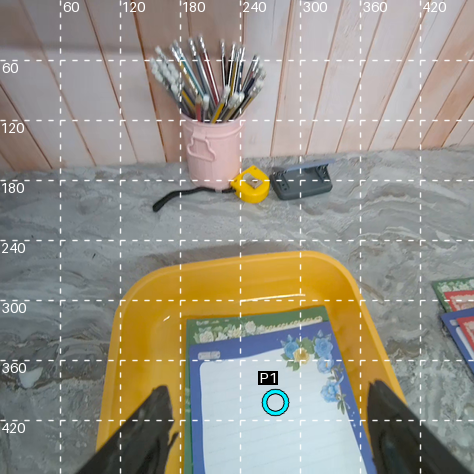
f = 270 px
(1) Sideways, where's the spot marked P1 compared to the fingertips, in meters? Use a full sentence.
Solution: For the fingers to line up with the spot marked P1, the hand should shift 0.006 m to the right.
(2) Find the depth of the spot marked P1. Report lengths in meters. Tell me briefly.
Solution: The depth of the spot marked P1 is 0.276 m.
